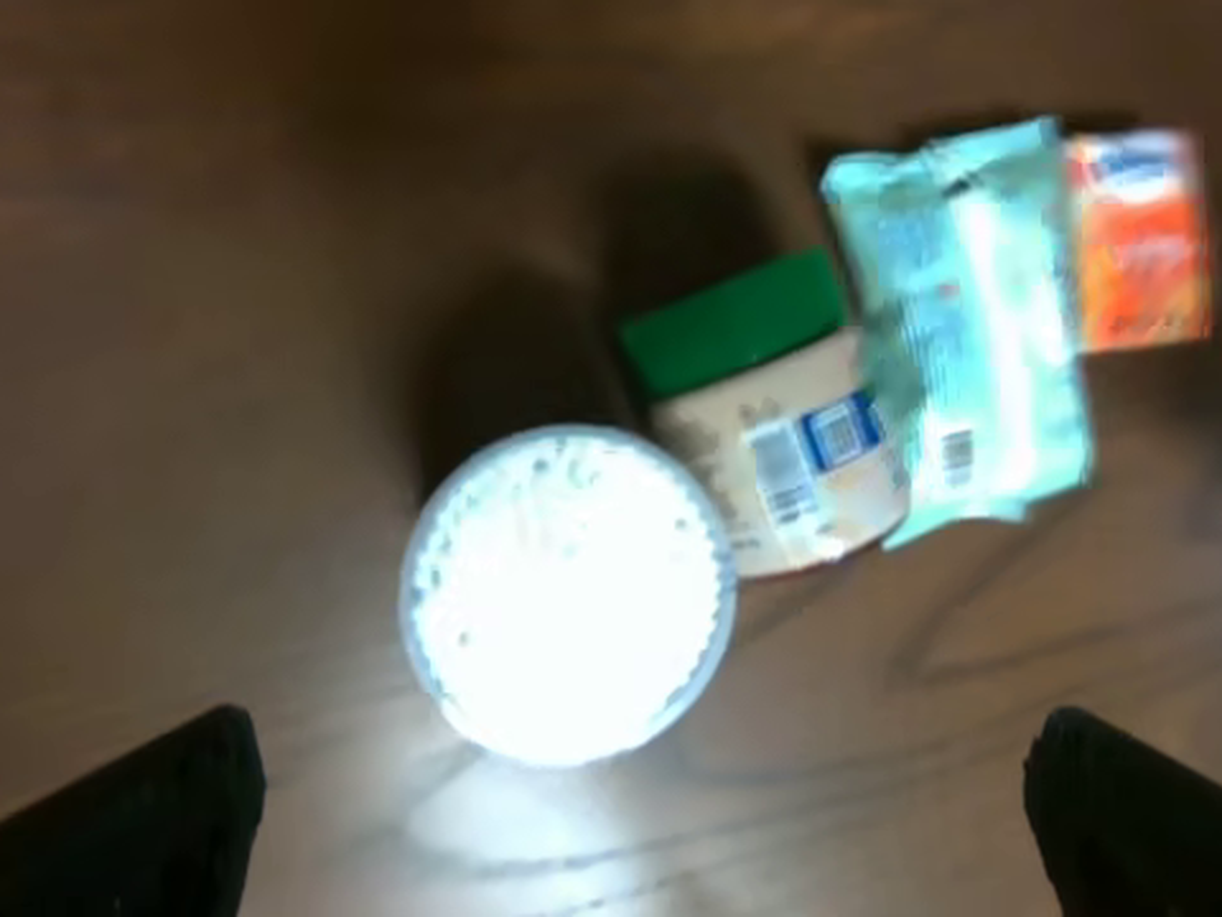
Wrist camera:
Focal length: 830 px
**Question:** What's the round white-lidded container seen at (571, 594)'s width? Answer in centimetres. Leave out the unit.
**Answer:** 7.6

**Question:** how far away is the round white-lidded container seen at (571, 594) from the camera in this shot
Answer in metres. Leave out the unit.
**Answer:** 0.188

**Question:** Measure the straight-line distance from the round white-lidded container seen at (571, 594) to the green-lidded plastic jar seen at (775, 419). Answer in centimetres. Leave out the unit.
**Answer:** 7.3

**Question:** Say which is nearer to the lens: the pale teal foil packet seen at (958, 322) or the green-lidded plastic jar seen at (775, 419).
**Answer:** green-lidded plastic jar

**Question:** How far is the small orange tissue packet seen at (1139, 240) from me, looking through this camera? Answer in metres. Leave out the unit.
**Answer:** 0.276

